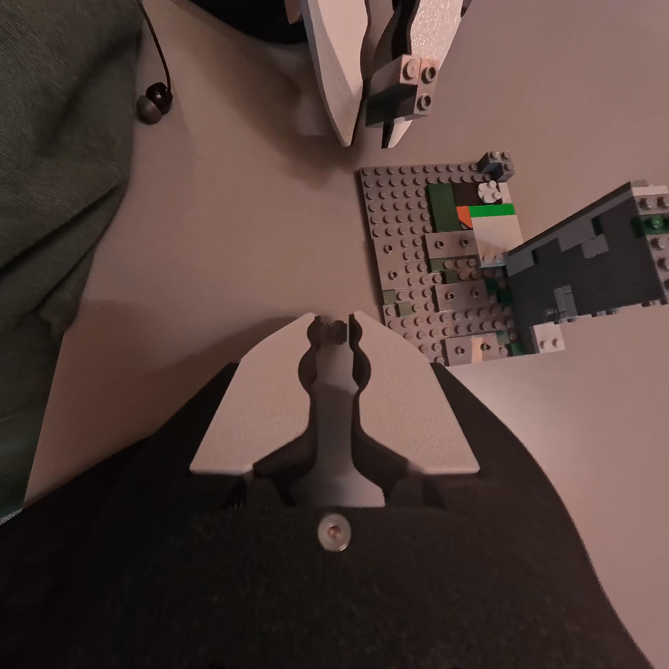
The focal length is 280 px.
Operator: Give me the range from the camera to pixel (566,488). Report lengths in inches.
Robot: 6.4 inches
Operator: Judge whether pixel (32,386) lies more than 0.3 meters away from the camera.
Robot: nope
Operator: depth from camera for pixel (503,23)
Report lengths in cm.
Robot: 20.9 centimeters
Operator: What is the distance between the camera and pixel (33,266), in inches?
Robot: 4.8 inches
